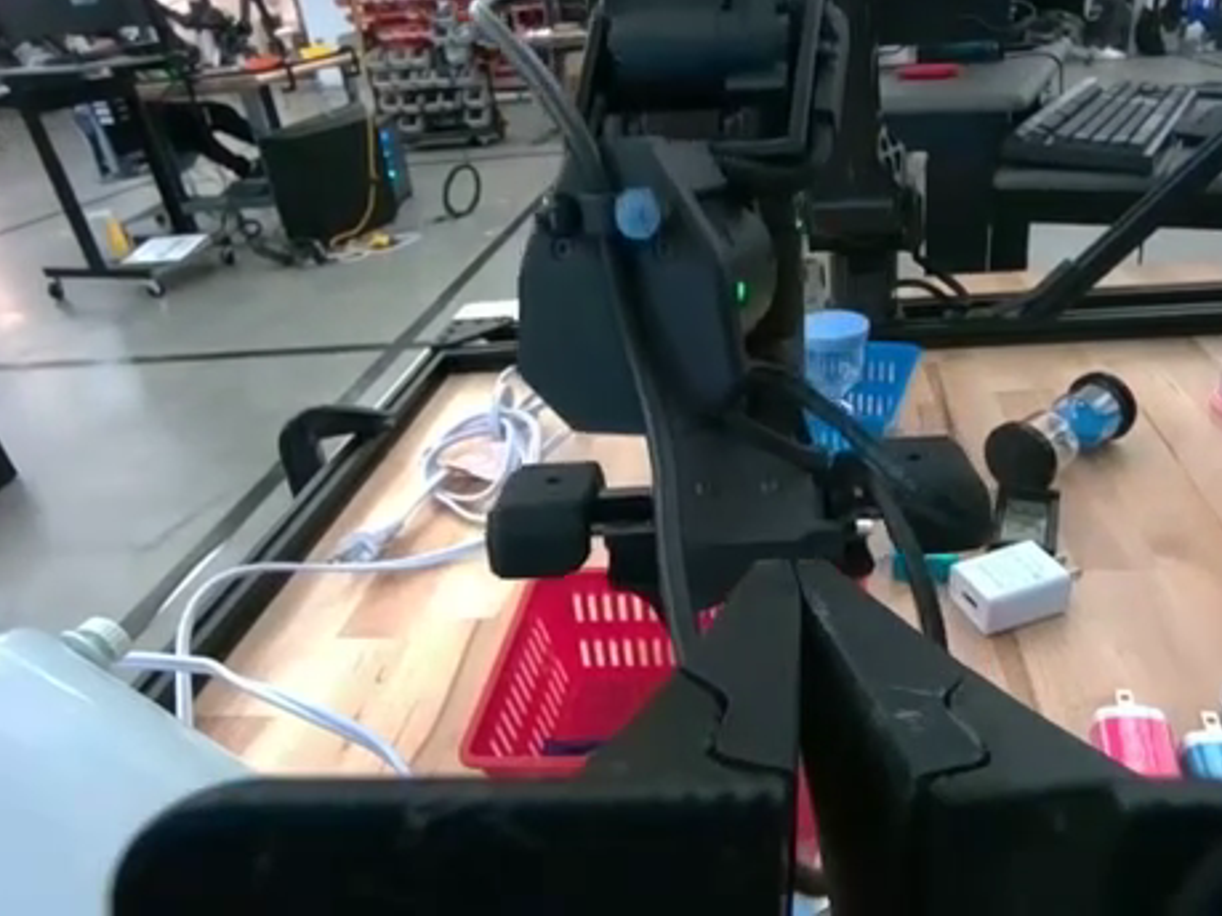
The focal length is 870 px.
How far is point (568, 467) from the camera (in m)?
0.348
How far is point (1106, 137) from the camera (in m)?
0.936
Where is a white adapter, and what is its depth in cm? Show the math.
Location: (1013, 584)
Opposite edges: (998, 549), (1021, 625)
Size in pixels = √((1021 - 998)² + (625 - 549)²) = 79 px
True size ≈ 3.9 cm
Depth = focal length × true size / size in pixels = 870 × 3.9 / 79 = 42.9 cm
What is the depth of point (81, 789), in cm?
22.4
